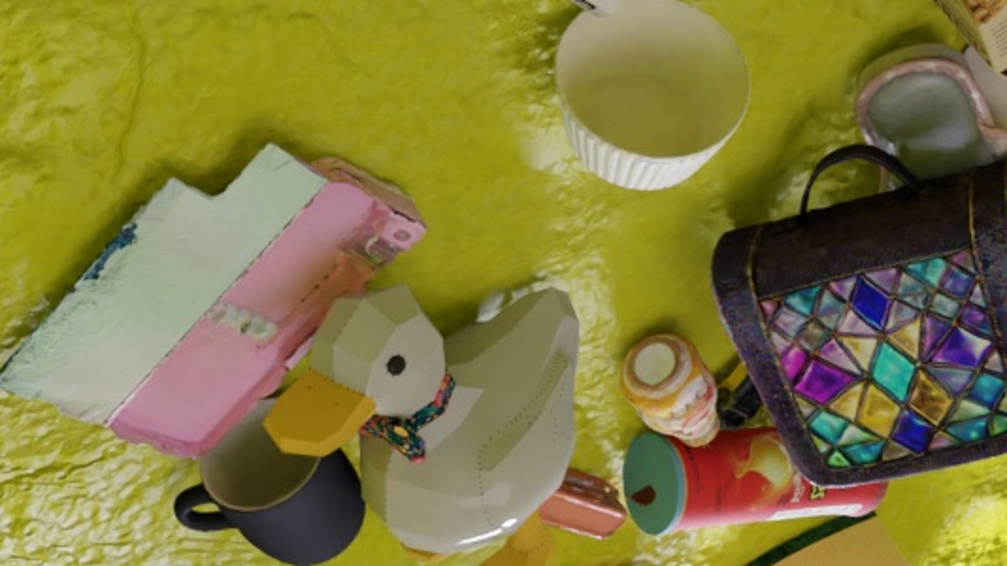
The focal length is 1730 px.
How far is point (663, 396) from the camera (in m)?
1.266
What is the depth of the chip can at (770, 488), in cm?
141.6
